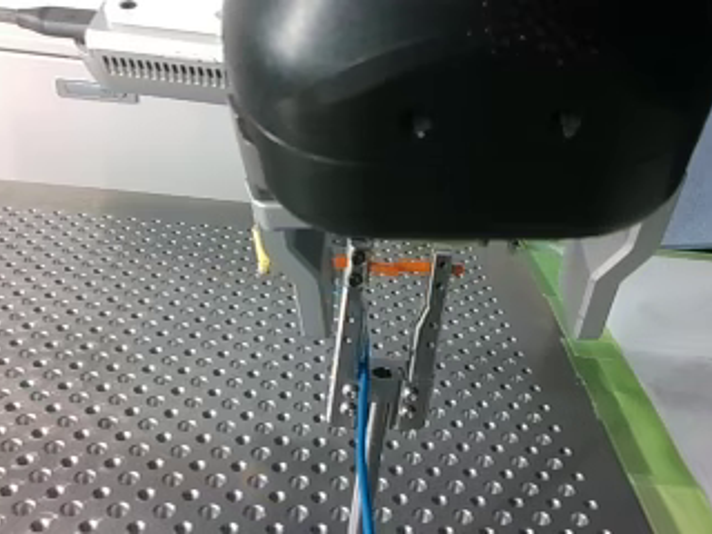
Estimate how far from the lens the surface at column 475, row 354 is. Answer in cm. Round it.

46cm

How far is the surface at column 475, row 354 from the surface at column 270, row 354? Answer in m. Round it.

0.14m

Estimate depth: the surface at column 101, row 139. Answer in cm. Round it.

105cm

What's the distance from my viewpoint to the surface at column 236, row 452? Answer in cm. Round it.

35cm

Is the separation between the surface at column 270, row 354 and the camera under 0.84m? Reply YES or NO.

YES

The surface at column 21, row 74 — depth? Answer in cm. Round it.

102cm

